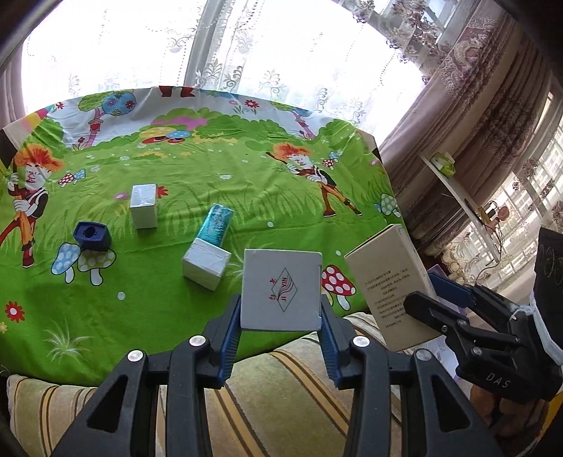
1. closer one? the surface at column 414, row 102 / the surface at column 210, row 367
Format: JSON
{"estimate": "surface at column 210, row 367"}
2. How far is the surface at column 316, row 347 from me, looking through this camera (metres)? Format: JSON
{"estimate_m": 0.191}
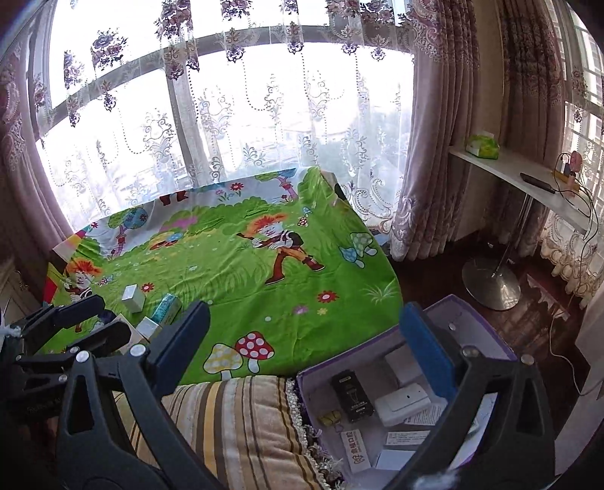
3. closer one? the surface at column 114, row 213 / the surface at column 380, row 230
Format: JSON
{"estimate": "surface at column 114, row 213"}
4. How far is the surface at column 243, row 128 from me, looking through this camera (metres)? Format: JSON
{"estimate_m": 0.718}
